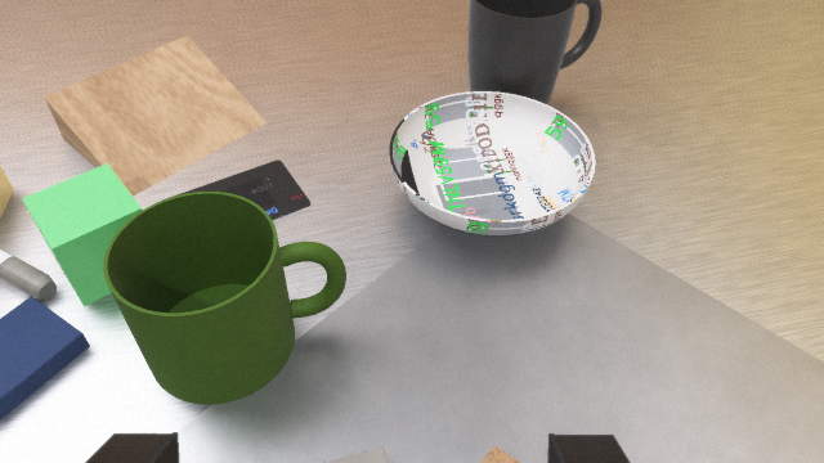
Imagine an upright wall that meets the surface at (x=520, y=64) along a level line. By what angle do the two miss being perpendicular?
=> approx. 87°
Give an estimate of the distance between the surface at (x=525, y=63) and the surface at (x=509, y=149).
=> approx. 2.4 inches
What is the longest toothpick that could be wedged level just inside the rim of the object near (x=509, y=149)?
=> approx. 5.0 inches
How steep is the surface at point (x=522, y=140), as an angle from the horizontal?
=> approx. 31°
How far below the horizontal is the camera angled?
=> approx. 46°
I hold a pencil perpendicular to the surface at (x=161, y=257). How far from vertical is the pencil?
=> approx. 90°
